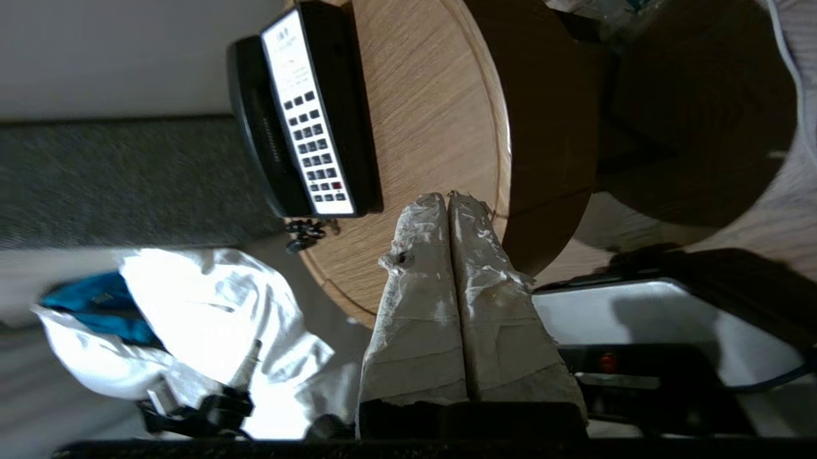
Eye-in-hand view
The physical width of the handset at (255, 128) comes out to 1.8 in.
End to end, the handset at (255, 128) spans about 7.6 in.
